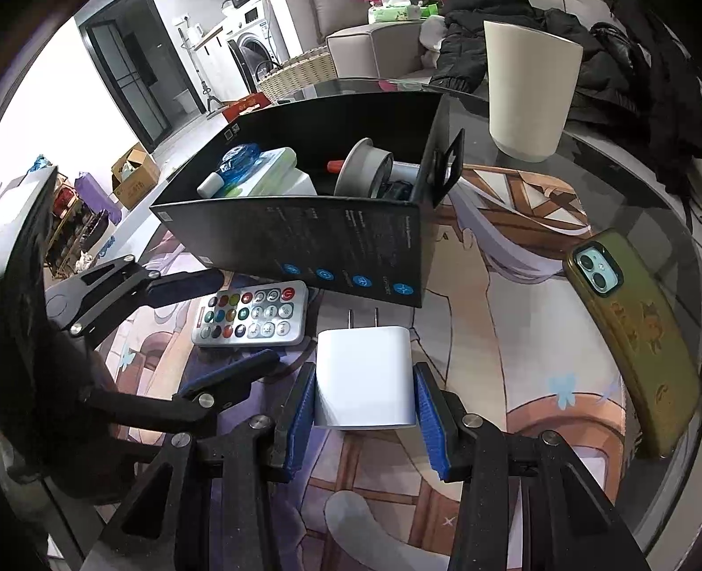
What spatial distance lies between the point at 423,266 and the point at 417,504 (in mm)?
109

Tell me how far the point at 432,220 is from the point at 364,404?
88 mm

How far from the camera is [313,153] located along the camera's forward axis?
20.3 cm

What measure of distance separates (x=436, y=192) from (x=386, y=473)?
5.24 inches

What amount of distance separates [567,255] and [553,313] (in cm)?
4.1

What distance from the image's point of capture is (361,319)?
0.147 meters

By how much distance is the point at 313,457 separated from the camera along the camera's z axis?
0.372ft

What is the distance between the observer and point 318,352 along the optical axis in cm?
11.4

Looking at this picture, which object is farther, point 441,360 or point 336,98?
point 336,98

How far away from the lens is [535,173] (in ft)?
0.593

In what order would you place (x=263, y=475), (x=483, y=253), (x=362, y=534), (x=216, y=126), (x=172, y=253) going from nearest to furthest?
1. (x=263, y=475)
2. (x=362, y=534)
3. (x=483, y=253)
4. (x=172, y=253)
5. (x=216, y=126)

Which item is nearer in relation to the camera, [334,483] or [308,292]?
[334,483]

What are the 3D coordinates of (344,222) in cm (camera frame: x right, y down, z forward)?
(-0.2, -2.4, 10.2)

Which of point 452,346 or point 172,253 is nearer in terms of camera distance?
point 452,346

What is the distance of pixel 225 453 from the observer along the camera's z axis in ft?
0.197

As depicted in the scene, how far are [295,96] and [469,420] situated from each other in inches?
22.36

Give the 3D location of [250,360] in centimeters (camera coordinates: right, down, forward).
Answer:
(-5.0, 3.6, 12.5)

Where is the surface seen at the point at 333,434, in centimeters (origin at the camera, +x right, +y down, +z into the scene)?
(-0.9, 7.2, 11.8)

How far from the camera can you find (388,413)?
0.092 meters

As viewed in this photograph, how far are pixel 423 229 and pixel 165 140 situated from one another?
334.9cm

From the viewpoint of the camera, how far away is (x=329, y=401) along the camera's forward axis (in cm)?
9.8

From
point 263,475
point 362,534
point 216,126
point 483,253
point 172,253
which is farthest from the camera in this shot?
point 216,126

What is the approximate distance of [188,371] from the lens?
0.155 meters
